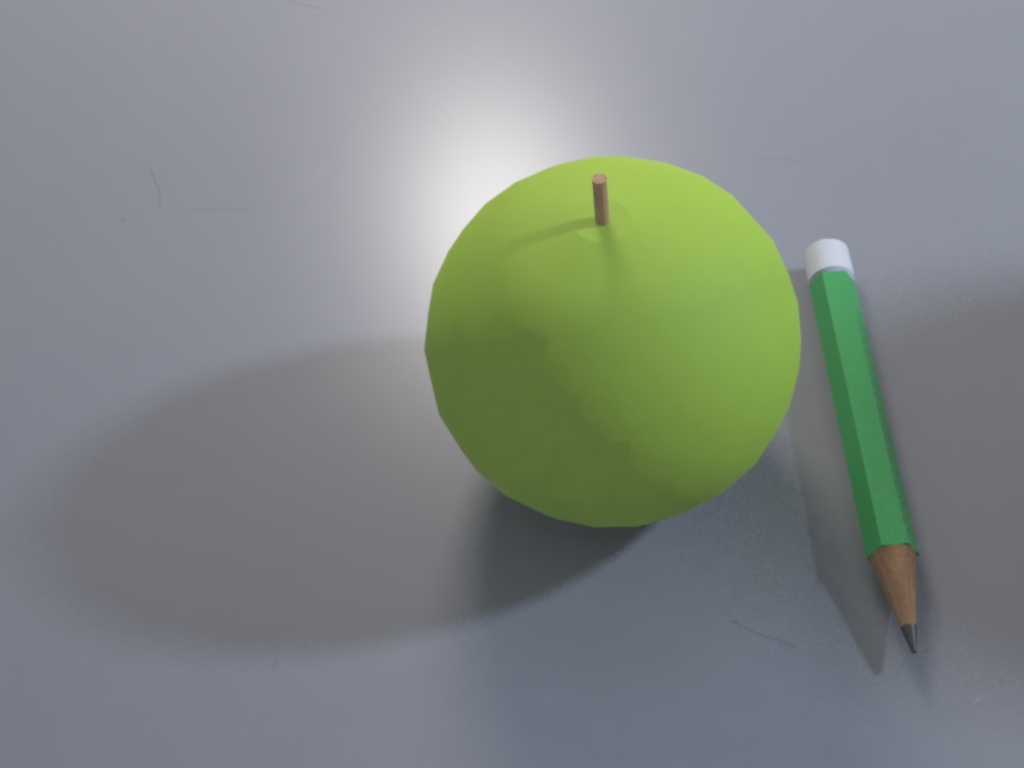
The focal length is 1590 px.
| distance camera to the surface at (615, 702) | 29.0 centimeters |
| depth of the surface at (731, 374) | 27.2 centimeters |
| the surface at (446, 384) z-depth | 28.6 centimeters |
